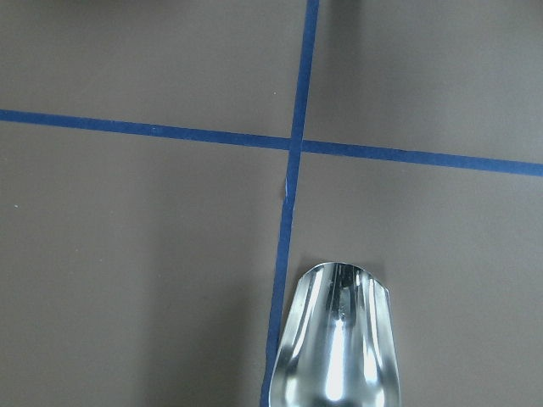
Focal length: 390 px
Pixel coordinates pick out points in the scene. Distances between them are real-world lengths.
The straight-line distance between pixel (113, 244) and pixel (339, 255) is 197 mm.
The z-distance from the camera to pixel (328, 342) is 309 mm.
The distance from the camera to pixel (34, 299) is 350 mm.
